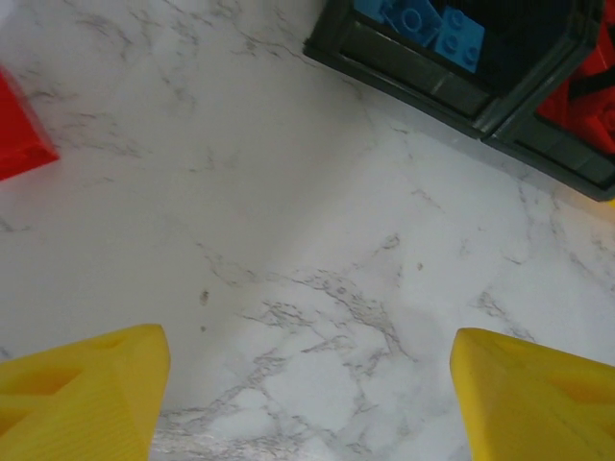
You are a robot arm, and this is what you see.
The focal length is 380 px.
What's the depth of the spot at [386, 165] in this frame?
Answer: 23.5cm
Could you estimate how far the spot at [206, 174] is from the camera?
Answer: 19.6cm
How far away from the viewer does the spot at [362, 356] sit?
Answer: 22.6cm
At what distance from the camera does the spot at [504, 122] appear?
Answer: 21.6cm
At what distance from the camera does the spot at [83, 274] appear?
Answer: 17.5cm
